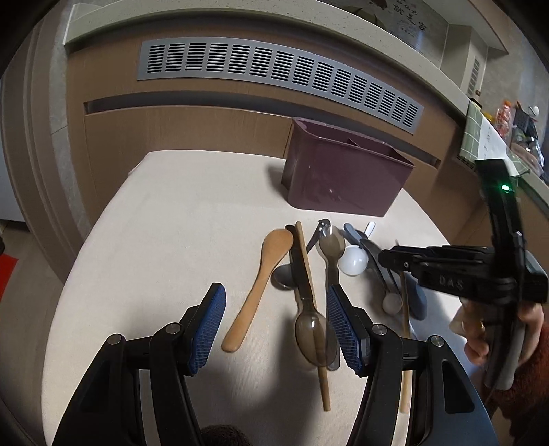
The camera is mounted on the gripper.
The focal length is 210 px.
**Question:** Tell me whether point 303,406 is closer to the camera than point 224,85.
**Answer:** Yes.

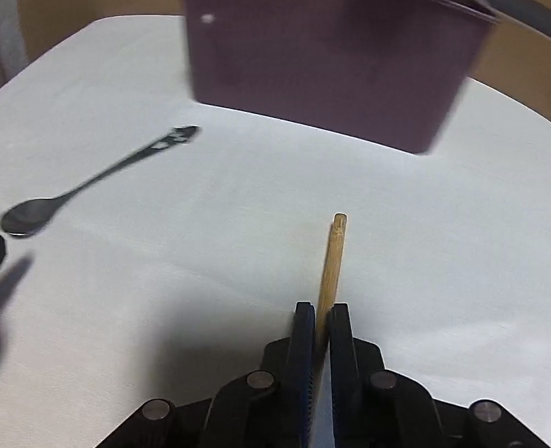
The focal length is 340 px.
**Question:** Tell me whether point 212,415 is closer to the camera than point 281,55.
**Answer:** Yes.

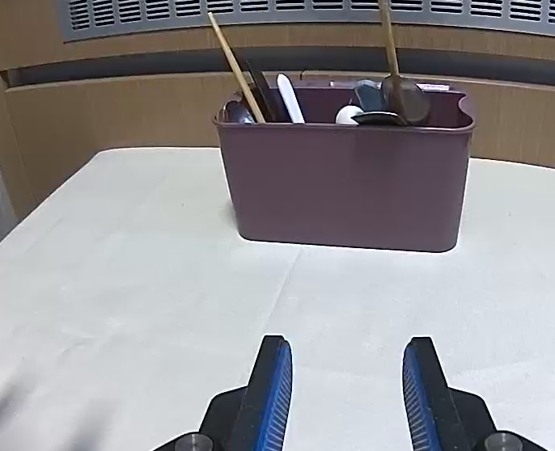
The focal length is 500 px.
**Question:** Tell me whether point 272,219 is closer to the camera than point 373,155.
**Answer:** No.

